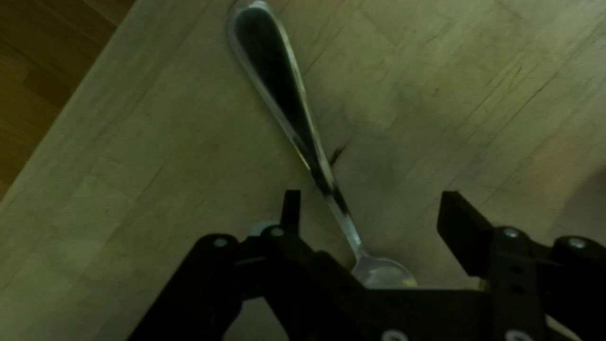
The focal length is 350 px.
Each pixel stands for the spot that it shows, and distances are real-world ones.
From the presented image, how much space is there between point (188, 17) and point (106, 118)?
0.054 metres

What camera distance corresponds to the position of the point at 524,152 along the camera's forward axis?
178 mm

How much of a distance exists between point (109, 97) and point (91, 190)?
0.042 m

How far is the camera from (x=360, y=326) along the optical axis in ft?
0.235

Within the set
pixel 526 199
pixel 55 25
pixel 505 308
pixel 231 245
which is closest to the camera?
pixel 505 308

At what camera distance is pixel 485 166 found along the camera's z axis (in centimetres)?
17.7

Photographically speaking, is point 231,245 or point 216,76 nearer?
point 231,245

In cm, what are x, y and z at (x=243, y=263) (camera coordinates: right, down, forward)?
(-2.0, 3.0, 11.3)

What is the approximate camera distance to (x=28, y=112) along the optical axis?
3.175ft

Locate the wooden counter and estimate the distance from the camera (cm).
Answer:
(426,94), 16.1 cm

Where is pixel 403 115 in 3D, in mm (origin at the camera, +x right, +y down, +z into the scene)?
(46, -26, 163)

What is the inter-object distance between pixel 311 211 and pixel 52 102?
3.554 feet

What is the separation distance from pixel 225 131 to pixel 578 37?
169 millimetres

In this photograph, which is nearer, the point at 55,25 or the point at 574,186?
the point at 574,186

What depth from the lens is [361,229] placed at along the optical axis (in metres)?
0.179

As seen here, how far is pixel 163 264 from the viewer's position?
6.68 inches

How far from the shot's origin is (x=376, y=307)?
3.04 inches

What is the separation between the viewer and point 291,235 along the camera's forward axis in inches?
4.73
